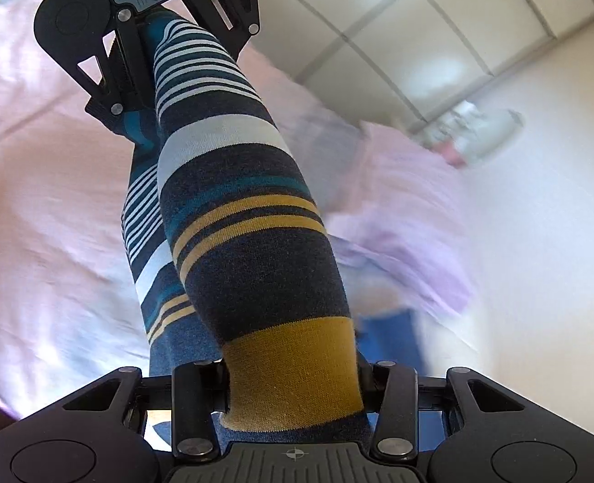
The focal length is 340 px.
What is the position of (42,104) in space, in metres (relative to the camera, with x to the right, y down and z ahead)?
(-0.519, -0.294, 0.512)

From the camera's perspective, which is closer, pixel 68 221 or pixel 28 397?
pixel 28 397

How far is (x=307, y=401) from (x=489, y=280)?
114.6 centimetres

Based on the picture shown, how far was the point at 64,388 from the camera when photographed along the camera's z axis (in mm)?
339

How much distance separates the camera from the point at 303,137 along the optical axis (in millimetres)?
1177

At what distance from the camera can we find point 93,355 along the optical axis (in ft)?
1.288

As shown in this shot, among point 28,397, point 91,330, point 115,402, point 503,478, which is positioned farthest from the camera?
point 91,330

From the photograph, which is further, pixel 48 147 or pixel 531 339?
pixel 531 339

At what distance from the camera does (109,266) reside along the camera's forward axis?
0.478m

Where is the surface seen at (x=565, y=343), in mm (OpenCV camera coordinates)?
(741, 261, 687)

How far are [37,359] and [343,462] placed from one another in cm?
46.0

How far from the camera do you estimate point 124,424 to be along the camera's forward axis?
6.1 cm

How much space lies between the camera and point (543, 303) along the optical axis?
32.00 inches

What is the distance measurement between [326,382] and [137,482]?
0.058 m

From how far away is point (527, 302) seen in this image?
0.862 meters

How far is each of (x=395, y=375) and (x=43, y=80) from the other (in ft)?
2.749

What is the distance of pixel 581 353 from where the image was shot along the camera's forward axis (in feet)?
2.064

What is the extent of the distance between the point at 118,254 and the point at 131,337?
0.141 metres

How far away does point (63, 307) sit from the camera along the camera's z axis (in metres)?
0.392

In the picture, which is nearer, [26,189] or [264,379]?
[264,379]

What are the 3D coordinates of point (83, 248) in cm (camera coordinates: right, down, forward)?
(-33.5, 0.5, 45.9)

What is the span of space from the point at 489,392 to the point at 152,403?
0.092 meters

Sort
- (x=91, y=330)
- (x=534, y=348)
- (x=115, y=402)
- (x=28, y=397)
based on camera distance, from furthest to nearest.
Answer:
(x=534, y=348) > (x=91, y=330) > (x=28, y=397) > (x=115, y=402)
